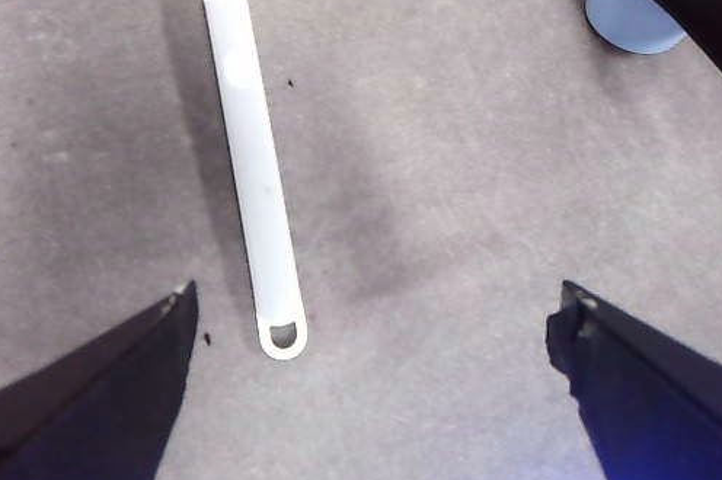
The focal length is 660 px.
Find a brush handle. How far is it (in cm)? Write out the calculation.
Location: (277, 298)
Opposite edges: (233, 171), (276, 164)
Span in the image = sqrt((276 - 233)**2 + (171 - 164)**2) = 44 px
Physical span ~ 1.8 cm
Depth = focal length * physical span / span in the image = 660 * 1.8 / 44 = 27.0 cm
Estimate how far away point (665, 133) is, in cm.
36.6
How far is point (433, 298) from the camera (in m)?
0.30
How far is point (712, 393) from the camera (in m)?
0.07
